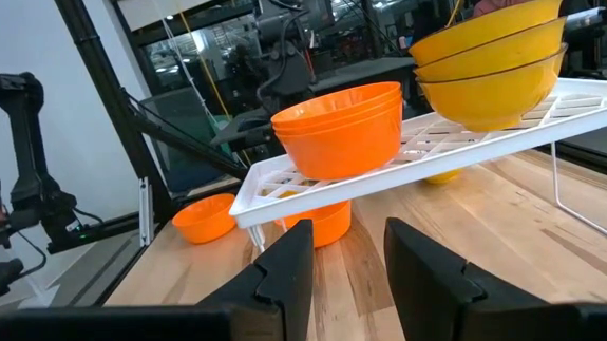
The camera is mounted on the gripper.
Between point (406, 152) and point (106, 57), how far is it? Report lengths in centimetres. 64.0cm
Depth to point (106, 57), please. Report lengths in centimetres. 67.9cm
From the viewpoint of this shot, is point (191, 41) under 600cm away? yes
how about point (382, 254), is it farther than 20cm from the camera yes
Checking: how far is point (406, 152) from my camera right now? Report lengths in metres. 0.309m
